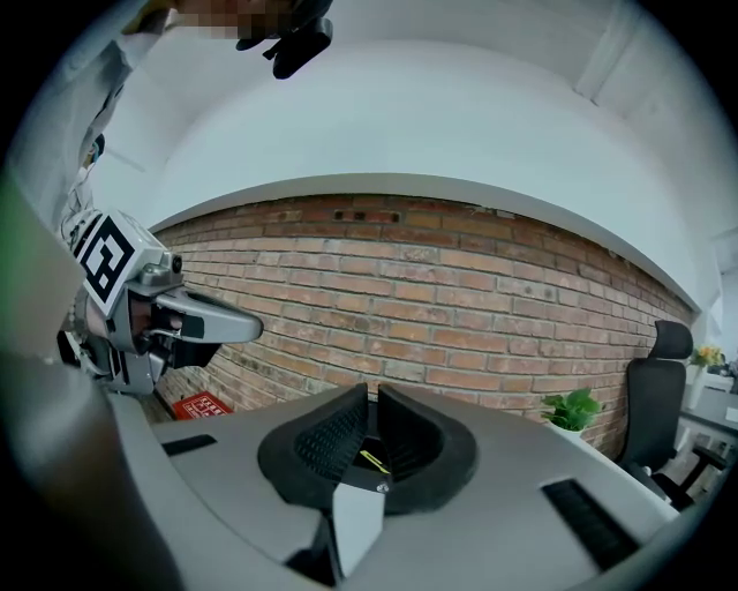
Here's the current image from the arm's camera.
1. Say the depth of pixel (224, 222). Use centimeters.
approx. 70.6 cm
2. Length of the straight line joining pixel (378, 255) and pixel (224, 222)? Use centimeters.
approx. 85.3 cm
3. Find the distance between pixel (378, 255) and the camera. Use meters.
approx. 0.539 m
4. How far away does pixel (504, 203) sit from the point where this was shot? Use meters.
approx. 0.411 m
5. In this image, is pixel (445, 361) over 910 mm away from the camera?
no
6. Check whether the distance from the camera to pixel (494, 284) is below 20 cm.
no
